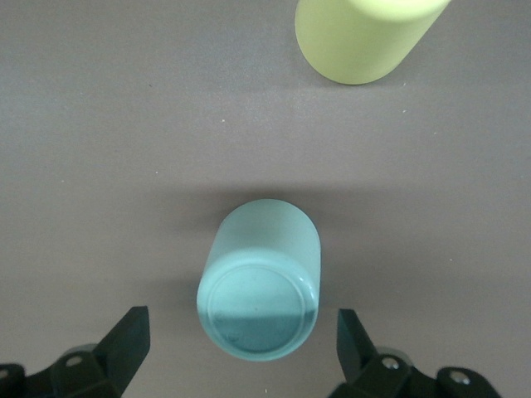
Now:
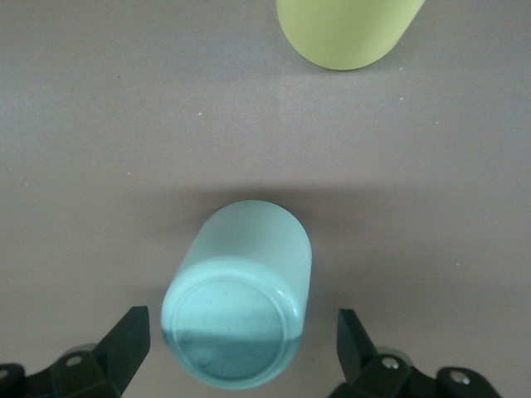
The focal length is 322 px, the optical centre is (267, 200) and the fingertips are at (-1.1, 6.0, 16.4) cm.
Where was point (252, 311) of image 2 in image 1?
[276, 293]
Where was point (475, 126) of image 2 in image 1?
[470, 137]
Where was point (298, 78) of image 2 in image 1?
[312, 90]
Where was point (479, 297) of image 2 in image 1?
[470, 290]
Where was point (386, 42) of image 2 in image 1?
[391, 61]
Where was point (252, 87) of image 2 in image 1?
[271, 97]
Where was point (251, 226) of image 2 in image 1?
[272, 222]
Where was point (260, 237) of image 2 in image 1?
[281, 232]
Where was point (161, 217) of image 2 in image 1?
[185, 213]
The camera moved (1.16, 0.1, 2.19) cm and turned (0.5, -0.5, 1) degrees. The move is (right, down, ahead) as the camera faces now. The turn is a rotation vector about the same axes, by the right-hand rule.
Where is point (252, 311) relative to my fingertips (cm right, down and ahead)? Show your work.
Match in image 1: (276, 293)
Lens distortion: small
Without the rotation = (276, 293) rotated by (-0.5, 0.5, -1) degrees = (280, 296)
Shift in x = 280 - 252 = 28 px
Pixels from centre = 280 - 267 = 13 px
Depth = (focal length · move right - pixels from centre · move ahead) / shift = (322 · 1.16 - 13 · 2.19) / 28 = (373.52 - 28.47) / 28 = 345.05 / 28 = 12.3 cm
Right of the camera = (x - centre x) · depth / focal length = (252 - 267) · 12.3 / 322 = -0.6 cm
Down from the camera = (y - centre y) · depth / focal length = (311 - 200) · 12.3 / 322 = 4.2 cm
Offset = (right, down, depth) - fingertips = (-0.6, 4.2, 12.3) - (-1.1, 6.0, 16.4) = (0.5, -1.8, -4.1) cm
Would closing now pinch that exact spot? no
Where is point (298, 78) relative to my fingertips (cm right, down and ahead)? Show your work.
Match in image 1: (312, 90)
Lens distortion: small
Without the rotation = (312, 90) rotated by (-0.5, 0.5, -1) degrees = (313, 92)
Shift in x = 313 - 298 = 15 px
Pixels from centre = 313 - 267 = 46 px
Depth = (focal length · move right - pixels from centre · move ahead) / shift = (322 · 1.16 - 46 · 2.19) / 15 = (373.52 - 100.74) / 15 = 272.78 / 15 = 18.2 cm
Right of the camera = (x - centre x) · depth / focal length = (298 - 267) · 18.2 / 322 = 1.8 cm
Down from the camera = (y - centre y) · depth / focal length = (78 - 200) · 18.2 / 322 = -6.9 cm
Offset = (right, down, depth) - fingertips = (1.8, -6.9, 18.2) - (-1.1, 6.0, 16.4) = (2.9, -12.9, 1.8) cm
Would closing now pinch that exact spot? no
